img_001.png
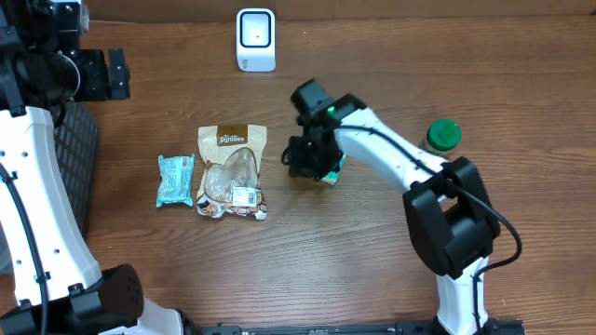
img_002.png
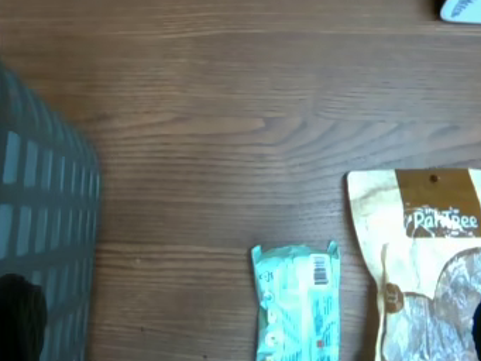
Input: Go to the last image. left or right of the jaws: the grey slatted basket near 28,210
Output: left
